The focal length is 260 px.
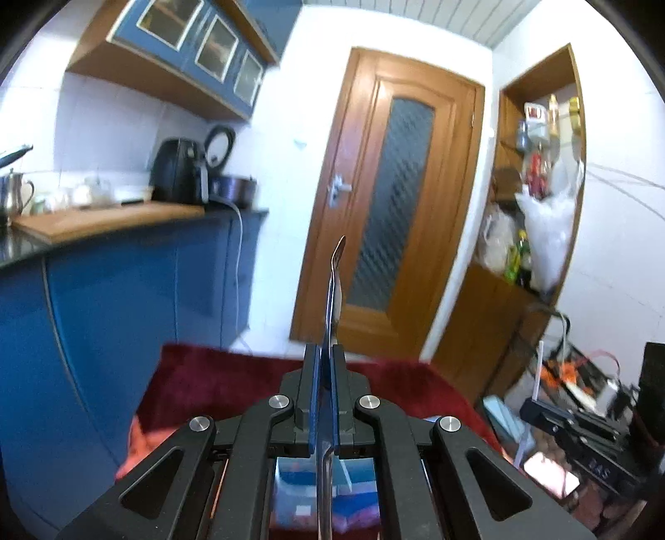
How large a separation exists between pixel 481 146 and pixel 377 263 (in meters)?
0.985

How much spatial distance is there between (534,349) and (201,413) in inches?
24.32

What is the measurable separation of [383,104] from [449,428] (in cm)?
153.4

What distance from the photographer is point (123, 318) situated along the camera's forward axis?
50.9cm

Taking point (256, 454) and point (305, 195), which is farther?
point (305, 195)

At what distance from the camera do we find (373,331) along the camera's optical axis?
152.5cm

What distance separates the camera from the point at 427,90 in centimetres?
108.9

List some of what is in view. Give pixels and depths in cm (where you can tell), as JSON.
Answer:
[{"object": "metal spoon", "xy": [335, 287]}, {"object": "wooden door", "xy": [391, 208], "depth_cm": 133.3}]

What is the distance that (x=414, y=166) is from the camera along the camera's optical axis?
1.251 meters

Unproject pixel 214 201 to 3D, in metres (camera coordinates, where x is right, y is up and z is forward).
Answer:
(-0.512, 0.379, 1.050)

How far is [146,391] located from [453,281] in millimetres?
1519

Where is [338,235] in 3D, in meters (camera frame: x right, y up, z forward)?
(0.061, 0.267, 1.399)

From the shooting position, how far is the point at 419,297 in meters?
1.461

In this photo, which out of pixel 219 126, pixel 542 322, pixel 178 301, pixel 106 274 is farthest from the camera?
pixel 219 126

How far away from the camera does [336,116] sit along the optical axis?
1.198m

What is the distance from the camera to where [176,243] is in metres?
0.700

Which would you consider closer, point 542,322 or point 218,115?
point 542,322

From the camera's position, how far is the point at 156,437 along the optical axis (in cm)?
23.1
